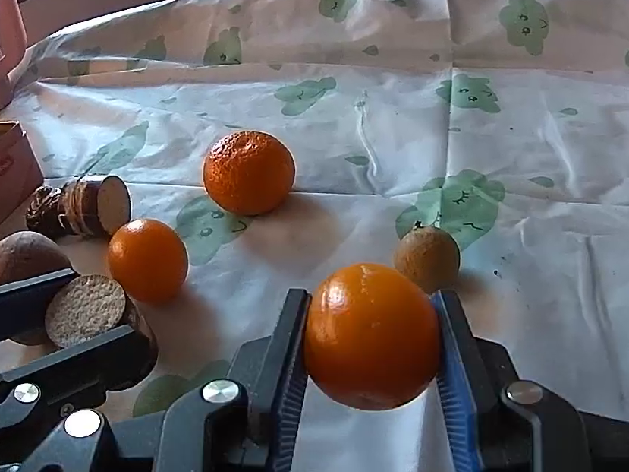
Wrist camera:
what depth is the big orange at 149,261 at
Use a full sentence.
From the lens, the big orange at 149,261 is about 17.2 centimeters away.

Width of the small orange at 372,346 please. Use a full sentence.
A gripper closing on the small orange at 372,346 needs an opening of about 3.0 centimeters.

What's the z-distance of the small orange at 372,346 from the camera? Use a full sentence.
The range from the camera to the small orange at 372,346 is 9.4 centimeters.

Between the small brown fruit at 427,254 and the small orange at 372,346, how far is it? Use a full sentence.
Measured point to point, the small orange at 372,346 and the small brown fruit at 427,254 are 8.1 centimeters apart.

